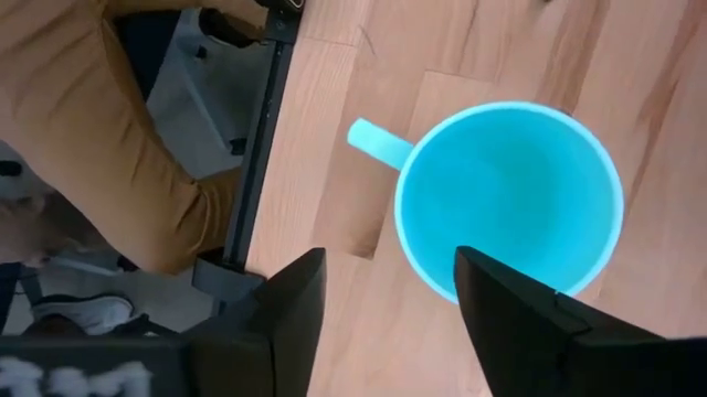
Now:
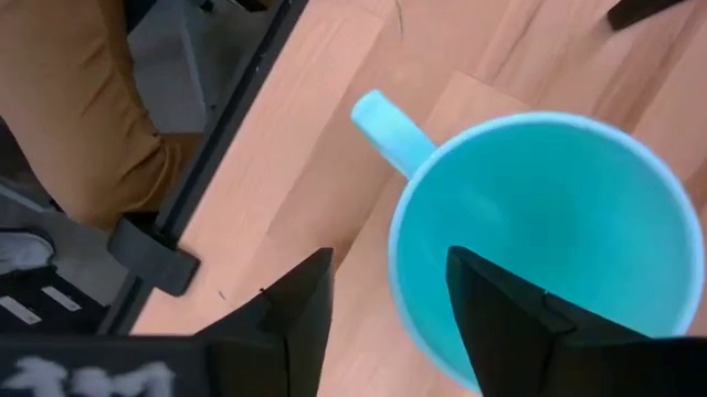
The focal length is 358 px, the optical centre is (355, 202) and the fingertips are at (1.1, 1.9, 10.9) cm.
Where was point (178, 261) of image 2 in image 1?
[249, 282]
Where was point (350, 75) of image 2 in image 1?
[342, 101]
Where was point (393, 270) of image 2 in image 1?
[408, 252]
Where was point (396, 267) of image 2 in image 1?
[409, 249]
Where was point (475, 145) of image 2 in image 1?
[445, 136]
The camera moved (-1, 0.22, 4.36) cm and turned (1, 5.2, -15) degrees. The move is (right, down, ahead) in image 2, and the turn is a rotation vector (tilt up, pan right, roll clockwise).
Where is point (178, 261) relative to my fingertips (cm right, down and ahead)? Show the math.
In image 1: (249, 282)
Lens distortion: small
With the camera's turn undone = (249, 282) rotated by (-1, -5.2, 15) degrees = (194, 256)
Disparity in x = 194 - 178 = 16 px
Pixels from centre = 194 - 355 = -161 px
Depth = (focal length × move right - pixels from centre × move ahead) / disparity = (358 × (-1) - (-161) × 4.36) / 16 = (-358 - (-701.96)) / 16 = 343.96 / 16 = 21.5 cm
Right of the camera = (x - centre x) × depth / focal length = (178 - 355) × 21.5 / 358 = -10.6 cm
Down from the camera = (y - centre y) × depth / focal length = (261 - 202) × 21.5 / 358 = 3.5 cm
Offset = (right, down, depth) - fingertips = (-10.6, 3.5, 21.5) - (1.1, 1.9, 10.9) = (-11.7, 1.6, 10.6) cm
If I closed now, would that point be between the fingertips? no
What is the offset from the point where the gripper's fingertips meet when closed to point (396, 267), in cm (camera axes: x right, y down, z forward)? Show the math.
In image 1: (409, 249)
Lens distortion: small
With the camera's turn undone = (409, 249) rotated by (-1, -5.2, 15) degrees = (362, 263)
Disparity in x = 362 - 396 = -34 px
Pixels from centre = 362 - 355 = 7 px
Depth = (focal length × move right - pixels from centre × move ahead) / disparity = (358 × (-1) - 7 × 4.36) / (-34) = (-358 - 30.52) / (-34) = -388.52 / (-34) = 11.4 cm
Right of the camera = (x - centre x) × depth / focal length = (396 - 355) × 11.4 / 358 = 1.3 cm
Down from the camera = (y - centre y) × depth / focal length = (267 - 202) × 11.4 / 358 = 2.1 cm
Offset = (right, down, depth) - fingertips = (1.3, 2.1, 11.4) - (1.1, 1.9, 10.9) = (0.2, 0.2, 0.5) cm
If I closed now, would that point be between the fingertips? yes
